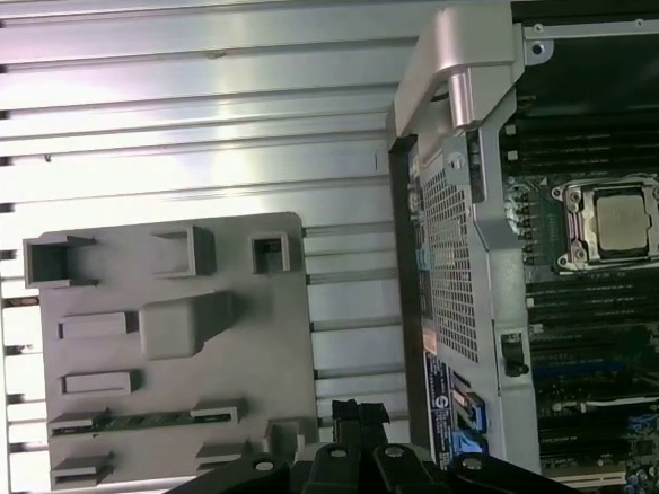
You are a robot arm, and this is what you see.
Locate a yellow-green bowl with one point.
I can't find the yellow-green bowl in this picture.
Find a grey holder plate. Give the pixel, then the depth in inches.
(274, 347), 14in
